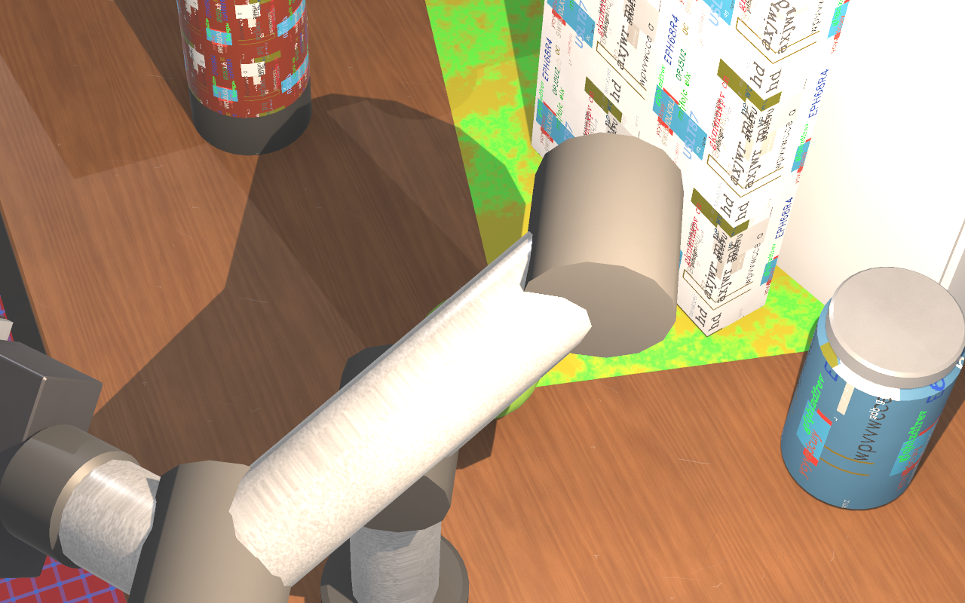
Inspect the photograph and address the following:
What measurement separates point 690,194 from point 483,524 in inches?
9.75

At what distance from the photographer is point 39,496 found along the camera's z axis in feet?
2.559

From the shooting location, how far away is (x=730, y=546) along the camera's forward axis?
43.43 inches

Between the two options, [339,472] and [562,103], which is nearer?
[339,472]

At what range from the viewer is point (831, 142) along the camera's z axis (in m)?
1.121

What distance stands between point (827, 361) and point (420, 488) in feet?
0.928

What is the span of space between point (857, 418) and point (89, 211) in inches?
21.76

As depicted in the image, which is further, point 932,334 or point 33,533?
point 932,334

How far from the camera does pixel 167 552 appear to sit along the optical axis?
73.4 centimetres

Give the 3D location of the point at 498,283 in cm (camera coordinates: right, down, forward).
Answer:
(0.7, -0.8, 75.0)

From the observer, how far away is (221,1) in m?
1.162

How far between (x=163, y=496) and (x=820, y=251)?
0.577m

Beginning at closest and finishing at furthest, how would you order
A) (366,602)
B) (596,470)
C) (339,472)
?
1. (339,472)
2. (366,602)
3. (596,470)

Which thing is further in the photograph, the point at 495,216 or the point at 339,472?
the point at 495,216

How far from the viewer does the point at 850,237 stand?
3.800ft

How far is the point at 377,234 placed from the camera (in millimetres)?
1243

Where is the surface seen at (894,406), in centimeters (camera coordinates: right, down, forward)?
(23.8, 6.1, 102.3)

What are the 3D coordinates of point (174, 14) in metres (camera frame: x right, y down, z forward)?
(-0.237, -0.221, 1.365)

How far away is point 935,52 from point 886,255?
174 millimetres

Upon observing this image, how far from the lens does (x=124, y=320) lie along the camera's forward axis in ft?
3.900

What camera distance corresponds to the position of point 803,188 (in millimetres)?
1169

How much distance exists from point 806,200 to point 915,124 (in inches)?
5.30

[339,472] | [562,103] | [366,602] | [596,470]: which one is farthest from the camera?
[562,103]
